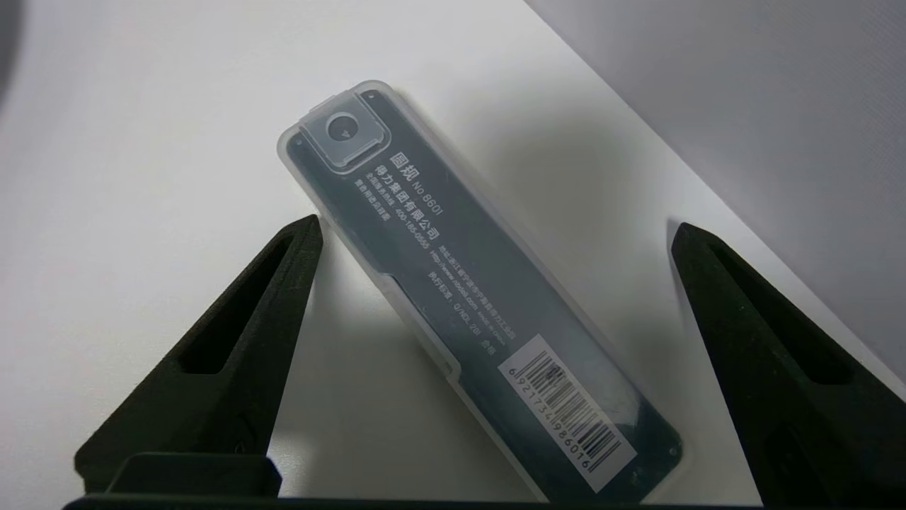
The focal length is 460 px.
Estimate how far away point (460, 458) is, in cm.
12.2
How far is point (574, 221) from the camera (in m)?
0.147
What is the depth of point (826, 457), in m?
0.069
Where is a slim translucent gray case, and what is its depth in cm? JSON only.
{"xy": [586, 440], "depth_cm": 9.7}
